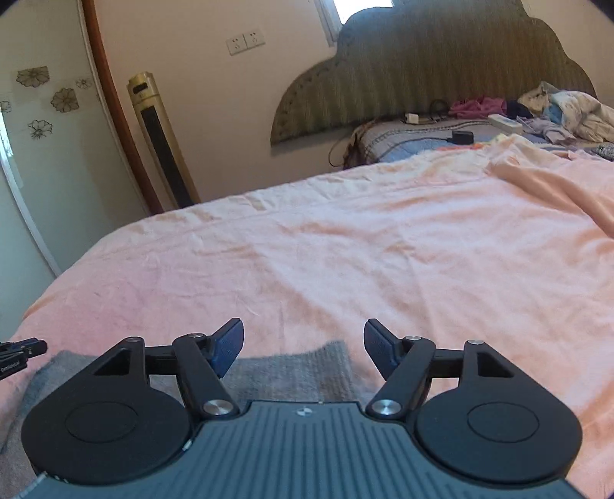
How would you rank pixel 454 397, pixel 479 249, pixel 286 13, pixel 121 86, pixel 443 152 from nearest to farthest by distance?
1. pixel 454 397
2. pixel 479 249
3. pixel 443 152
4. pixel 286 13
5. pixel 121 86

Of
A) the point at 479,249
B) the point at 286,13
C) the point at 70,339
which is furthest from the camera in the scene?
the point at 286,13

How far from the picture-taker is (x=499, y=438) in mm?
40

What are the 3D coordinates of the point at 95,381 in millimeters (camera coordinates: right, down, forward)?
(-55, 33, 56)

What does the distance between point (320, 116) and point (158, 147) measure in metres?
0.721

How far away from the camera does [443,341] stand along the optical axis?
182 millimetres

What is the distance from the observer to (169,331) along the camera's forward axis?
0.285m

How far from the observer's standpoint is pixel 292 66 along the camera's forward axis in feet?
3.497

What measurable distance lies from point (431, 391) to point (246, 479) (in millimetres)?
133

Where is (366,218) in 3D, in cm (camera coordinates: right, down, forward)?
(8.4, -5.0, 36.9)

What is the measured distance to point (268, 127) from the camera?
1.213m

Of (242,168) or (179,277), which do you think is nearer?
(179,277)

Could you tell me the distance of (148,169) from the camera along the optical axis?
1352 millimetres

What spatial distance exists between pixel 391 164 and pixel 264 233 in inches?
11.56

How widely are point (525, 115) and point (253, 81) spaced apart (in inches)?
47.10

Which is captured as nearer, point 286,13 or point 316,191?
point 316,191

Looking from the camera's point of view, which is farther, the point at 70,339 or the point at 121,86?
the point at 121,86

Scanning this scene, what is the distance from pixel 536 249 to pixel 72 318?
2.148ft

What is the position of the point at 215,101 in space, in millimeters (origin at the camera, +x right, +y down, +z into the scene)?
(-403, -722, 1146)

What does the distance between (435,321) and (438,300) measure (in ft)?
0.080

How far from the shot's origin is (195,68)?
1.060m

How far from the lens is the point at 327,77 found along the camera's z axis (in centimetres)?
106.0

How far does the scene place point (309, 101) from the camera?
1126mm
